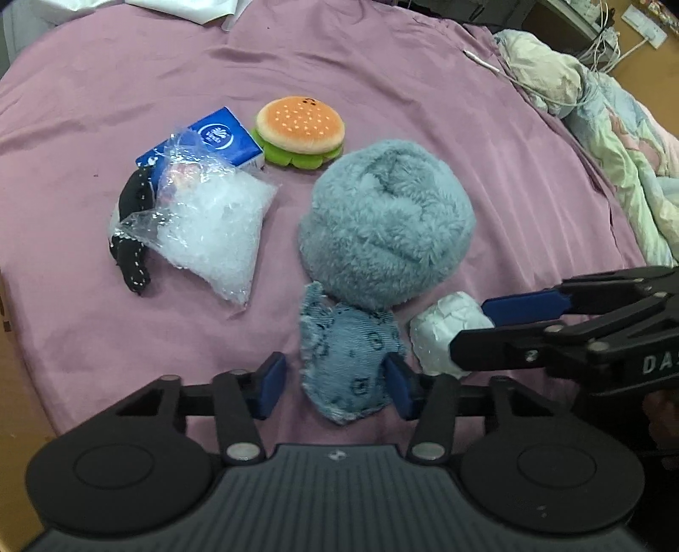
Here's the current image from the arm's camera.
Comparing the spot at <521, 210> with the spot at <228, 423>, the object at greater depth is the spot at <521, 210>.
As far as I can tell, the spot at <599, 239> is two hundred eighty-six millimetres from the camera.
The range from the camera to the spot at <238, 195> is one hundred fifty-five millimetres.
The spot at <321, 80> has a depth from the camera of two hundred fifty-six millimetres.
The range from the camera to the spot at <491, 283> is two hundred eight millimetres.
From where the picture was taken, the spot at <173, 154> is about one hundred sixty-seven millimetres away.
